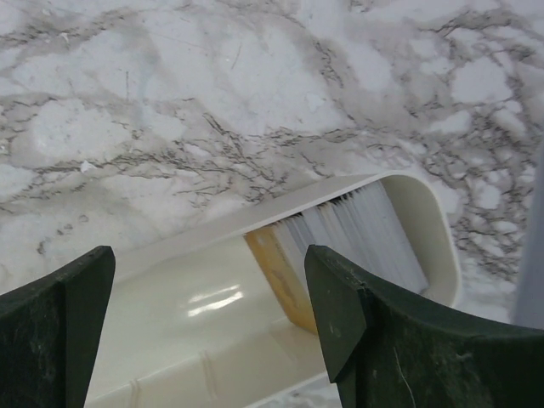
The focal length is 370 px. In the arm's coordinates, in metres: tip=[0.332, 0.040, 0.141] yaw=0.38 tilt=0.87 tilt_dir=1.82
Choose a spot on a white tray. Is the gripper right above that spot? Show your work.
White tray: at (433, 212)
Spot straight below the gripper: (190, 228)
Offset right in the picture ≈ 0.152 m
Offset up in the picture ≈ 0.011 m
Picture right, in the arm's axes = (cos(yaw), sin(yaw)) = (cos(0.38), sin(0.38)) = (0.929, 0.371)
Picture up, in the arm's axes = (-sin(yaw), cos(yaw)) = (-0.371, 0.929)
Move = offset right × picture right + offset up × picture up = 0.152 × (0.929, 0.371) + 0.011 × (-0.371, 0.929) = (0.137, 0.067) m
Goal = tip + move = (0.332, 0.040) + (0.137, 0.067) = (0.469, 0.107) m
Distance to move = √(0.137² + 0.067²) = 0.153 m
Lined up (within 0.02 m)? 0.153 ≥ 0.02, so no
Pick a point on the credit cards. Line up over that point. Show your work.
Credit cards: at (361, 234)
Spot straight below the gripper: (190, 228)
Offset right in the picture ≈ 0.105 m
Offset up in the picture ≈ -0.002 m
Picture right, in the arm's axes = (cos(yaw), sin(yaw)) = (cos(0.38), sin(0.38)) = (0.929, 0.371)
Picture up, in the arm's axes = (-sin(yaw), cos(yaw)) = (-0.371, 0.929)
Move = offset right × picture right + offset up × picture up = 0.105 × (0.929, 0.371) + (-0.002) × (-0.371, 0.929) = (0.098, 0.037) m
Goal = tip + move = (0.332, 0.040) + (0.098, 0.037) = (0.430, 0.077) m
Distance to move = √(0.098² + 0.037²) = 0.105 m
Lined up to begin with (within 0.02 m)? 0.105 ≥ 0.02, so no
